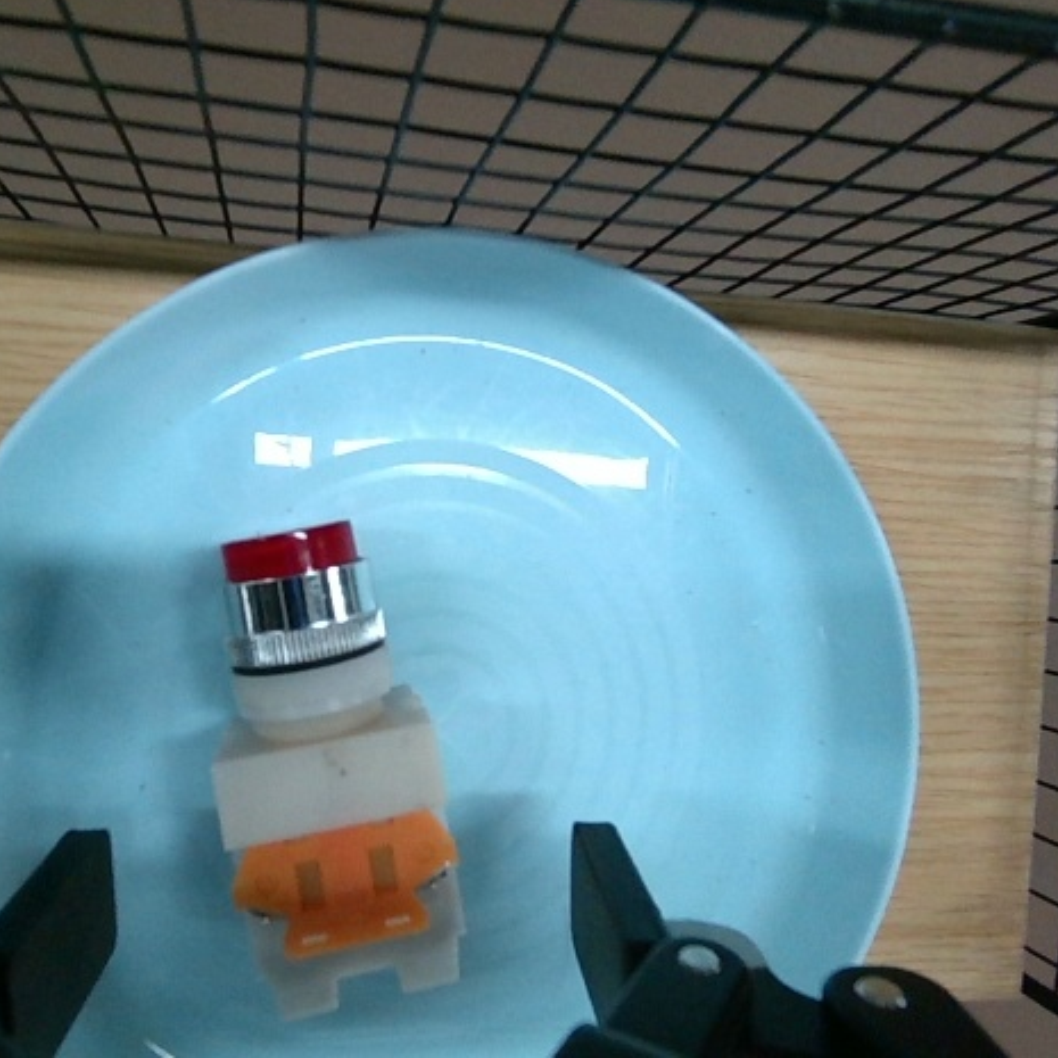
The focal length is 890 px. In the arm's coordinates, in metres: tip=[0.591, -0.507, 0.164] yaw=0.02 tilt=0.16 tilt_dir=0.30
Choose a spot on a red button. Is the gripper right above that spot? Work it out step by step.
Red button: pixel (326, 806)
Where the gripper would land: (345, 855)
Gap right in the picture ≈ -0.005 m
Gap up in the picture ≈ 0.016 m
Picture right, in the arm's axes = (cos(yaw), sin(yaw)) = (cos(0.02), sin(0.02)) = (1.000, 0.020)
Picture up, in the arm's axes = (-sin(yaw), cos(yaw)) = (-0.020, 1.000)
Move = gap right × picture right + gap up × picture up = -0.005 × (1.000, 0.020) + 0.016 × (-0.020, 1.000) = (-0.005, 0.016) m
New position = tip + move = (0.591, -0.507) + (-0.005, 0.016) = (0.586, -0.491) m
Distance to move = √((-0.005)² + 0.016²) = 0.017 m
Lined up (within 0.02 m)? 0.017 < 0.02, so yes
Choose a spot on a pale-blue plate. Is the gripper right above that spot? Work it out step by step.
Pale-blue plate: pixel (647, 604)
Where the gripper would land: (345, 855)
Gap right in the picture ≈ 0.063 m
Gap up in the picture ≈ 0.044 m
Picture right, in the arm's axes = (cos(yaw), sin(yaw)) = (cos(0.02), sin(0.02)) = (1.000, 0.020)
Picture up, in the arm's axes = (-sin(yaw), cos(yaw)) = (-0.020, 1.000)
Move = gap right × picture right + gap up × picture up = 0.063 × (1.000, 0.020) + 0.044 × (-0.020, 1.000) = (0.062, 0.045) m
New position = tip + move = (0.591, -0.507) + (0.062, 0.045) = (0.653, -0.462) m
Distance to move = √(0.062² + 0.045²) = 0.077 m
Lined up (within 0.02 m)? 0.077 ≥ 0.02, so no
